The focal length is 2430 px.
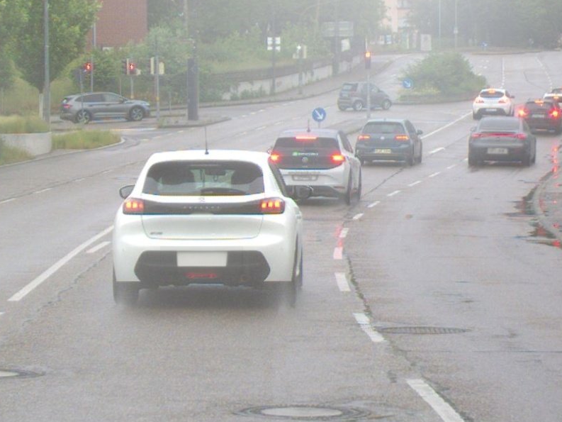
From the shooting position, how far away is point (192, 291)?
2148 centimetres

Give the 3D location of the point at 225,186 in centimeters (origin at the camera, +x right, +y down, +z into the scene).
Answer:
(-50, -21, 2150)

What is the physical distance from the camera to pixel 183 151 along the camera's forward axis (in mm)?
22628

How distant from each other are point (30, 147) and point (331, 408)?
62.6 metres

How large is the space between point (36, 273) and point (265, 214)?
20.6ft

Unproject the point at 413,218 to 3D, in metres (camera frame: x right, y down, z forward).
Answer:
(1.76, 0.11, 32.35)

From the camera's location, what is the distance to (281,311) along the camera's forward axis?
21.5 m

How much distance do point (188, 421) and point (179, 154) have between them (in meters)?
9.41

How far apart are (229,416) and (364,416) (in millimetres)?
787

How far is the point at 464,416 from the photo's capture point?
13771 millimetres

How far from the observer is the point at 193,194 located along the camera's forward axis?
21612mm

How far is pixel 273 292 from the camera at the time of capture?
21856 mm

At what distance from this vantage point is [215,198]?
847 inches

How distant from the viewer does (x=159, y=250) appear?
845 inches

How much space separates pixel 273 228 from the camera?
21.5 metres

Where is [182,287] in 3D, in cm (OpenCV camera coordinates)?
(-90, 69, 2218)

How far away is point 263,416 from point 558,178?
1926 cm
